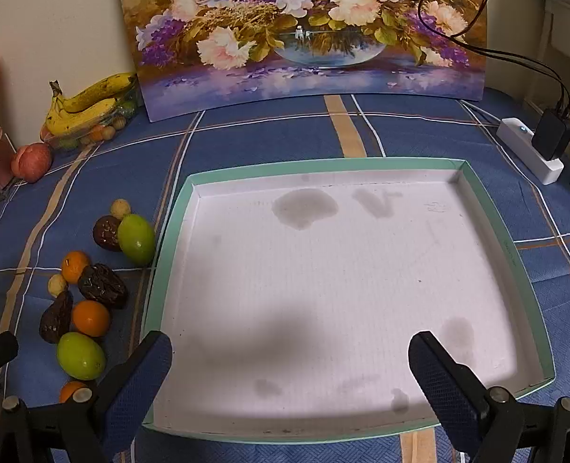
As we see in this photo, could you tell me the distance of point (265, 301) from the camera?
21.4cm

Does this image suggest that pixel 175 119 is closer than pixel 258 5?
No

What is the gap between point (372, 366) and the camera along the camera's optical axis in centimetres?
17.5

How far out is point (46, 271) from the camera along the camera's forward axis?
259 mm

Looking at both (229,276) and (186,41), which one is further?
(186,41)

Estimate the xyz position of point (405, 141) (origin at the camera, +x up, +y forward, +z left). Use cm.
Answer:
(11.1, 31.8, -14.5)

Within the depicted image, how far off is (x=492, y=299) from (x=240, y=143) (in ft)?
1.049

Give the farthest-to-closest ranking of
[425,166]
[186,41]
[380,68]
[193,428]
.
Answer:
[380,68] → [186,41] → [425,166] → [193,428]

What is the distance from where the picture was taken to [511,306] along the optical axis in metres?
0.181

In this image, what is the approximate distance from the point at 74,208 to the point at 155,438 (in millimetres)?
315

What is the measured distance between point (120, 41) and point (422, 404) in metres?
0.657

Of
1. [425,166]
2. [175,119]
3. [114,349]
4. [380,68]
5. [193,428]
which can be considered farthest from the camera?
[175,119]

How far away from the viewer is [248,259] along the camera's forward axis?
0.787ft

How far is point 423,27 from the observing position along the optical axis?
12.94 inches

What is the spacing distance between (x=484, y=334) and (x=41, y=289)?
0.444 m

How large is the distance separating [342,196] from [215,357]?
0.184 meters

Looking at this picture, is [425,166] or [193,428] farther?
[425,166]

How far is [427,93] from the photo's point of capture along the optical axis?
15.75 inches

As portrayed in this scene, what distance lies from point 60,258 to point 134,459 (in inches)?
9.61

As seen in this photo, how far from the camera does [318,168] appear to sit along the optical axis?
0.273 metres

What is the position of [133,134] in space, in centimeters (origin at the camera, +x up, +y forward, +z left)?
(16.6, 41.7, 25.2)

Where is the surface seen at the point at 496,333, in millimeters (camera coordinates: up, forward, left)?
(-77, 172, -166)

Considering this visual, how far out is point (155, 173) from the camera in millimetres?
333
